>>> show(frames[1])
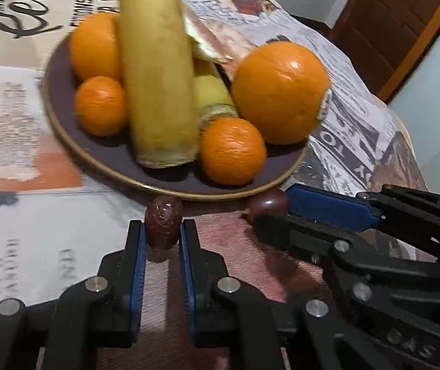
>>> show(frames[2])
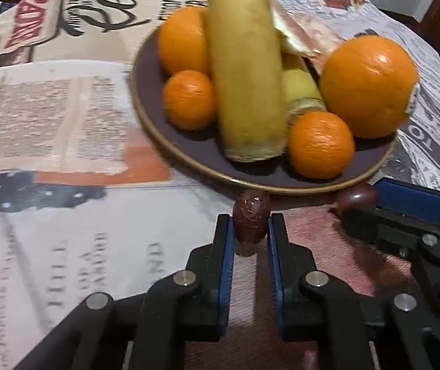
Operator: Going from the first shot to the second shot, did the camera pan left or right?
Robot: Left
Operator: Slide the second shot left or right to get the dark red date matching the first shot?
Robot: Left
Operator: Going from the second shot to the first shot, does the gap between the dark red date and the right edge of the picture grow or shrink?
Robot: Grow
